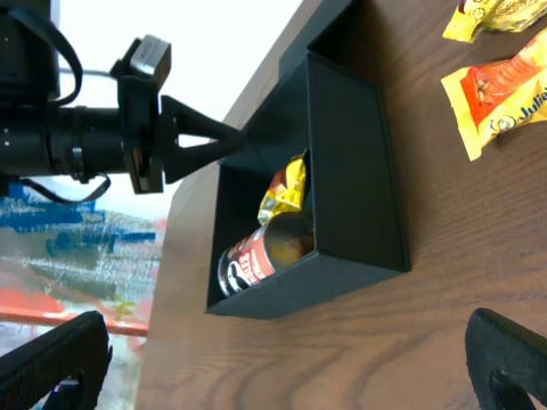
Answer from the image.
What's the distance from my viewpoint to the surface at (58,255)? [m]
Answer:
Around 1.194 m
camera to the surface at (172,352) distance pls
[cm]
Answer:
Around 70.3 cm
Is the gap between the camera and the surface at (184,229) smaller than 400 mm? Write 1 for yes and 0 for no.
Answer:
0
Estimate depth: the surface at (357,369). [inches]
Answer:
Around 10.9 in
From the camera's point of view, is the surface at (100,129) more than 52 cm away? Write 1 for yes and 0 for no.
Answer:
0
